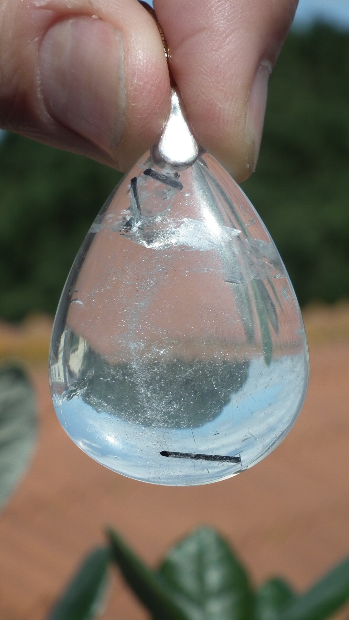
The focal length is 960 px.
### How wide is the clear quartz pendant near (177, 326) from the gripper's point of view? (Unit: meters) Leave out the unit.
0.027

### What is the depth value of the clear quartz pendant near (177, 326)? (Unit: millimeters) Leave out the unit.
103

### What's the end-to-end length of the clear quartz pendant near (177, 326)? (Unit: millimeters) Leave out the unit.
43

